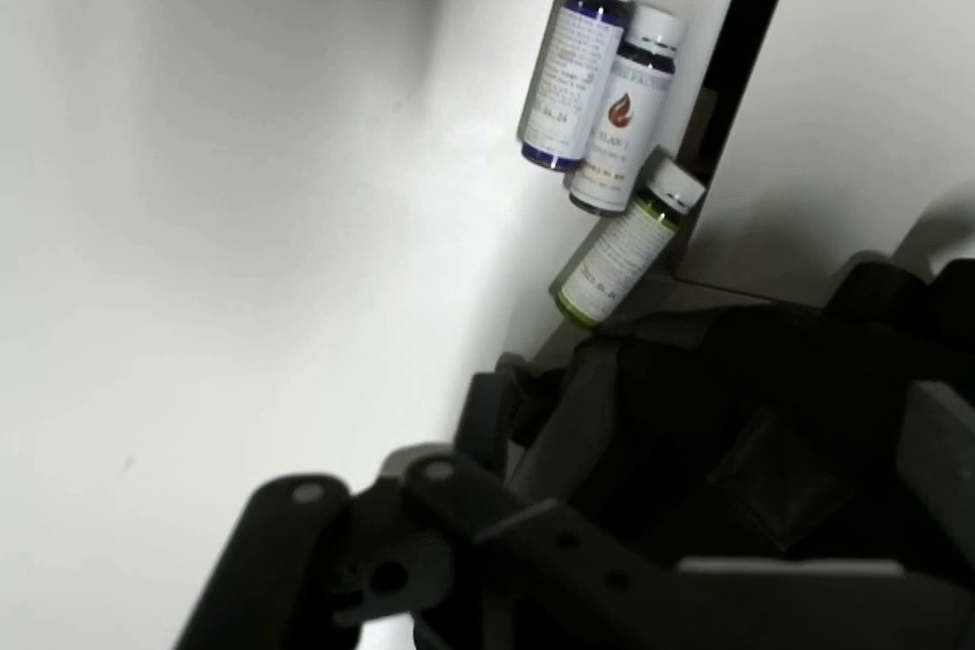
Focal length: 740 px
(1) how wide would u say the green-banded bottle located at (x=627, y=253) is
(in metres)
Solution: 0.024 m
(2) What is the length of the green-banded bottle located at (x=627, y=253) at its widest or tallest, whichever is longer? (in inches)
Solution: 3.0 in
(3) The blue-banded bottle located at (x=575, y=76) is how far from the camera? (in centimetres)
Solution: 26.8 cm
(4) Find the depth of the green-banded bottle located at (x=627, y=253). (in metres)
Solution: 0.304 m
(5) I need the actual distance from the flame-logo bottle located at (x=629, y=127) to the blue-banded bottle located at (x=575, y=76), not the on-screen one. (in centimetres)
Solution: 2.8 cm
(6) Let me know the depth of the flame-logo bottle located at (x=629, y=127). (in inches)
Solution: 11.0 in
